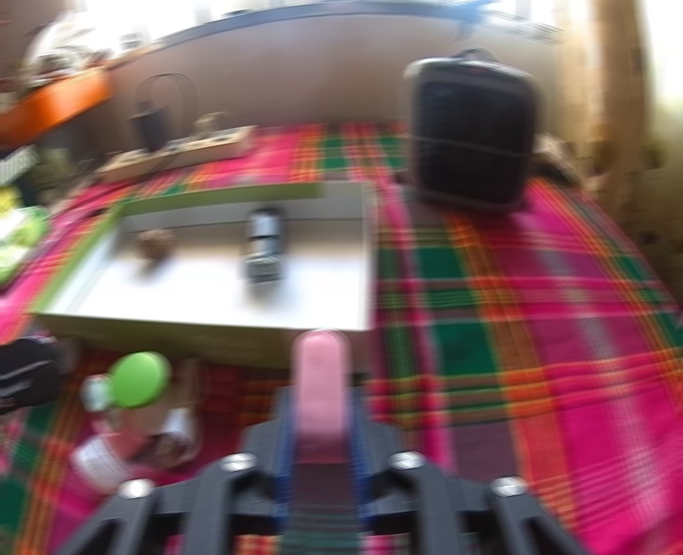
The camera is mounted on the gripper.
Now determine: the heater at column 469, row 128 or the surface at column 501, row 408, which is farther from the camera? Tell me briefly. the heater at column 469, row 128
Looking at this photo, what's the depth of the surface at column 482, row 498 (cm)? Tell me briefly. It's about 6.4 cm away.
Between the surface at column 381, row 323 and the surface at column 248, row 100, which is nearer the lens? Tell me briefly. I'd say the surface at column 381, row 323.
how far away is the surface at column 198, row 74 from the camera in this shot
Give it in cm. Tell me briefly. About 48.6 cm.
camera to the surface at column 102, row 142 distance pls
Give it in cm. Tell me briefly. It's about 51.3 cm away.
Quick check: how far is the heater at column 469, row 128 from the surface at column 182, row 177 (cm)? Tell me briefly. 34.1 cm
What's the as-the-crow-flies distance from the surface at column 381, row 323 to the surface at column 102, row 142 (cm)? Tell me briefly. 67.2 cm
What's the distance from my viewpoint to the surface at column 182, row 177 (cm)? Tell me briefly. 38.6 cm.
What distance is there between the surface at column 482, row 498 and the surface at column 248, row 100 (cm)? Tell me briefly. 61.7 cm or so.
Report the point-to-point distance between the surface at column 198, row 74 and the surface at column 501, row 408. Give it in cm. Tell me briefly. Best guess: 64.7 cm.
